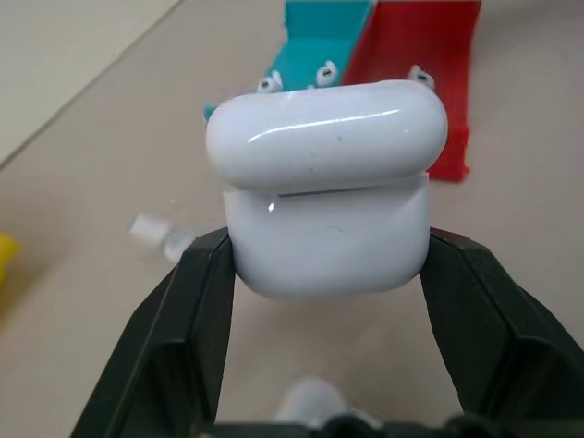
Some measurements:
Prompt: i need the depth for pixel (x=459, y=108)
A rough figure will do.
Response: 21 centimeters

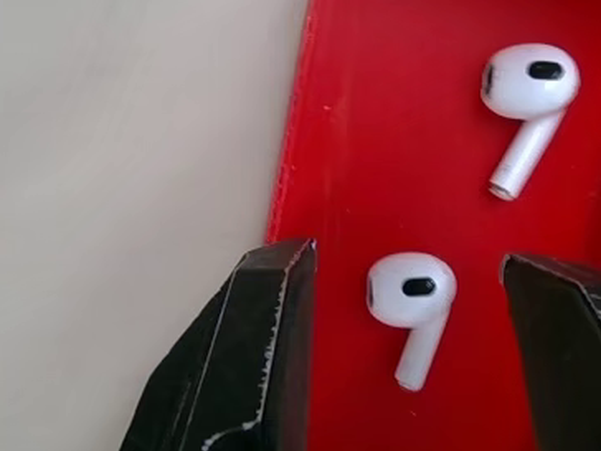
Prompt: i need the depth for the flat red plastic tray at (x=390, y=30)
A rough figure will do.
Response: 13 centimeters

